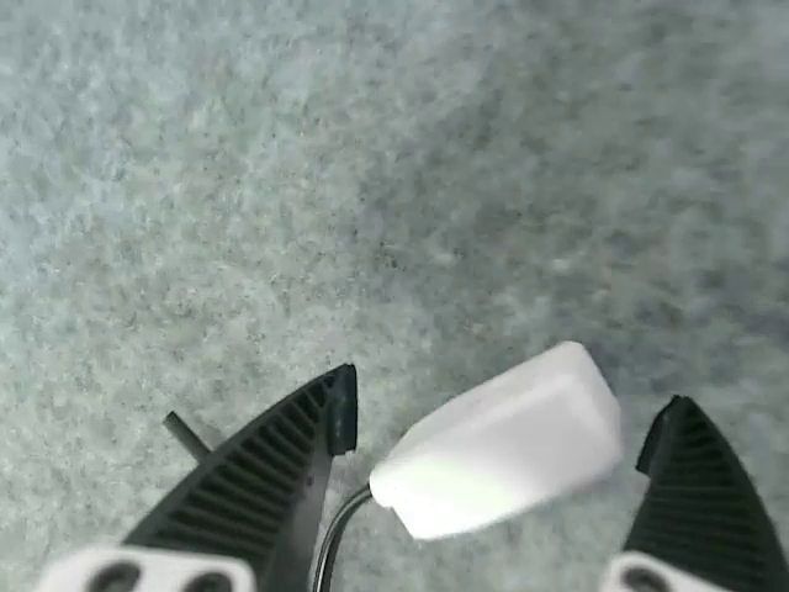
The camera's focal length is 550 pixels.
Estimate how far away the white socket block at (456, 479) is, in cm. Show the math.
Actual span: about 2.6 cm
Edges: (425, 417), (481, 528)
Span in the image = sqrt((481 - 425)^2 + (528 - 417)^2) = 124 px
Depth = focal length * actual span / span in the image = 550 * 2.6 / 124 = 11.5 cm
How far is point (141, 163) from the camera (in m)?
0.169
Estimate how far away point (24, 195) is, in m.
0.185
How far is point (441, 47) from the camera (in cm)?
13.7
